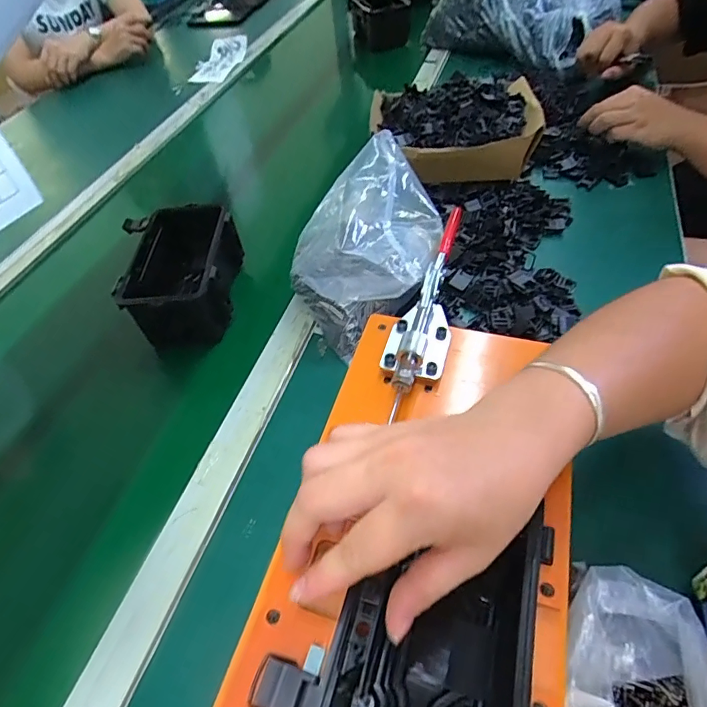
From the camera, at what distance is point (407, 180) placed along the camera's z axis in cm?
49.2

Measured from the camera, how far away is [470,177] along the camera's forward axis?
662 millimetres

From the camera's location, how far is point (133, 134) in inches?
48.82

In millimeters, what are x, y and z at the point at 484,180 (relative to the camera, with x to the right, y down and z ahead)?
(183, -241, 665)

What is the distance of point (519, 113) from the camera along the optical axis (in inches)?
25.74

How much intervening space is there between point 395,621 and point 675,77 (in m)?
1.405

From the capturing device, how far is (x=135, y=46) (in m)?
1.075

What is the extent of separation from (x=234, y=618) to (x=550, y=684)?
0.296 meters

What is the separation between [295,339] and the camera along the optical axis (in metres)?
0.531

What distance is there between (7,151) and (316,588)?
9.68 inches

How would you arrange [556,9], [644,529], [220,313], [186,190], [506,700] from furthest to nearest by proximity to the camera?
[186,190], [556,9], [220,313], [644,529], [506,700]

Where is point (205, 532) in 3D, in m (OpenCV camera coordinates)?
(-0.128, 0.155, 0.415)

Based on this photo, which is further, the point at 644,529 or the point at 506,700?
the point at 644,529

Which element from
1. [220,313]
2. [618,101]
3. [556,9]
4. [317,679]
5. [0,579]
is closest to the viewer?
[317,679]

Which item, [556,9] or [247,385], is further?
[556,9]

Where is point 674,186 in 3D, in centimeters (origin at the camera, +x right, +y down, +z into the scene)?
(44.6, -23.1, 66.4)

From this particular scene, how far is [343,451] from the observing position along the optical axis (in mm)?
240

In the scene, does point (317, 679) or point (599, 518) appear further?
point (599, 518)

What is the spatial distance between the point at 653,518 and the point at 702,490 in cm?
4.5

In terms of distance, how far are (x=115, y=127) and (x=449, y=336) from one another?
1.196 metres

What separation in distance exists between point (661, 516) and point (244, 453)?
1.190 feet

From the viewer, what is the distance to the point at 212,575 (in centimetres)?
44.4

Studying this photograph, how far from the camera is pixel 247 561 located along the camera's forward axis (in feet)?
1.508
